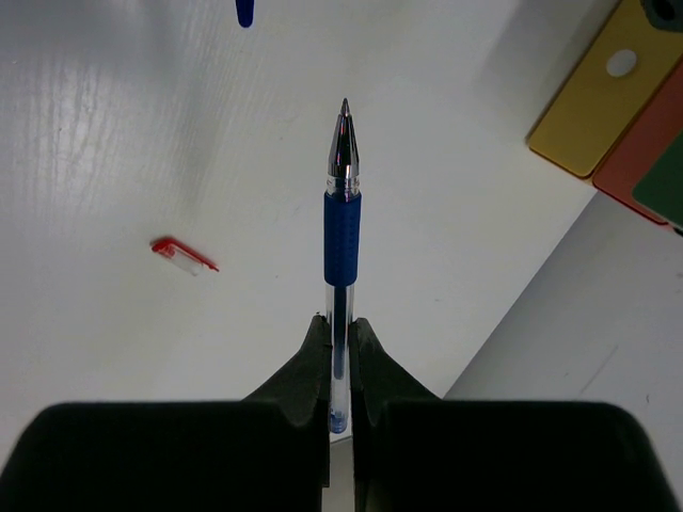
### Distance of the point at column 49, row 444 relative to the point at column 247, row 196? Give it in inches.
10.2 inches

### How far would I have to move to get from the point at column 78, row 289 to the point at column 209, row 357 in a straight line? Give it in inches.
5.2 inches

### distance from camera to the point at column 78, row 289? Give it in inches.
10.1 inches

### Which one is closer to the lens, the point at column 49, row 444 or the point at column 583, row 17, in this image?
The point at column 49, row 444

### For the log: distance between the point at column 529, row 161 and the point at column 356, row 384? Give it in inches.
16.6 inches

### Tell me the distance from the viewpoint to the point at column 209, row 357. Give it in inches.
14.1 inches

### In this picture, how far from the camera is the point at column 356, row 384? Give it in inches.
3.4 inches

